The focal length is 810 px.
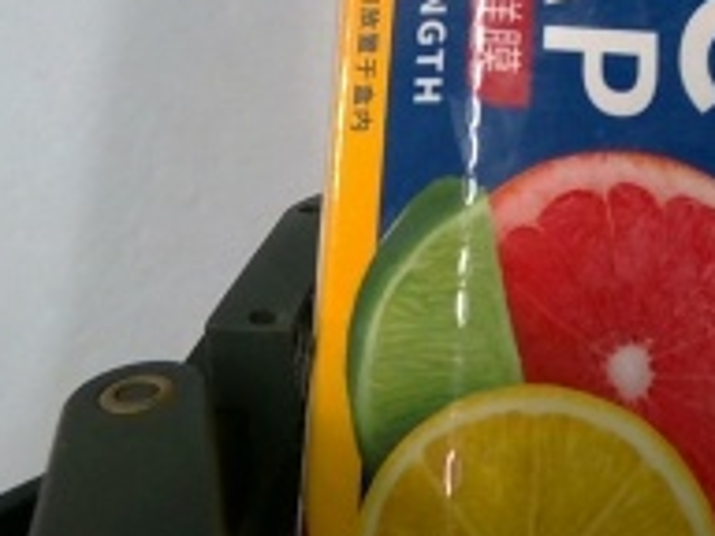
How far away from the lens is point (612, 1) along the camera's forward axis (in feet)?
0.249

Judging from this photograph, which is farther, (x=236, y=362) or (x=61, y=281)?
(x=61, y=281)

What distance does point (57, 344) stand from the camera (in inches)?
7.07

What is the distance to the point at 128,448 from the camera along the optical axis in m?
0.070

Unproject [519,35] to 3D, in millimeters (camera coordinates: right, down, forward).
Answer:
(16, -23, 77)

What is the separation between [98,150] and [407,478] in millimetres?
129

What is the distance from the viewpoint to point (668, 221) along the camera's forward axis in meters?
0.072

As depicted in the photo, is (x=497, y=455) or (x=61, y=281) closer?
(x=497, y=455)

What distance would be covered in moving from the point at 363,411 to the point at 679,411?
0.095 ft

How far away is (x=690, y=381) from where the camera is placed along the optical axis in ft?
0.230

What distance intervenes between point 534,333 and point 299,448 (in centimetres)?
2.5

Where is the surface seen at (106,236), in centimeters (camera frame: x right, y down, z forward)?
(-5.1, -0.7, 18.0)

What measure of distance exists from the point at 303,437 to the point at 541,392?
23 mm

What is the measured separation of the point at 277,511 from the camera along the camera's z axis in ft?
0.269

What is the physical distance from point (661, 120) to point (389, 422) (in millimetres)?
38

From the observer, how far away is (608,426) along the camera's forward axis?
2.78 inches

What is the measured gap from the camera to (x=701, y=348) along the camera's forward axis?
70mm

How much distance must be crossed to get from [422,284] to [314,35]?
4.50 inches

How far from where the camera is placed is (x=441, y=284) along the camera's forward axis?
7.6 centimetres

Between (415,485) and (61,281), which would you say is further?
(61,281)

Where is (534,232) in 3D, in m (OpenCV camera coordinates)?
(0.017, -0.003, 0.074)
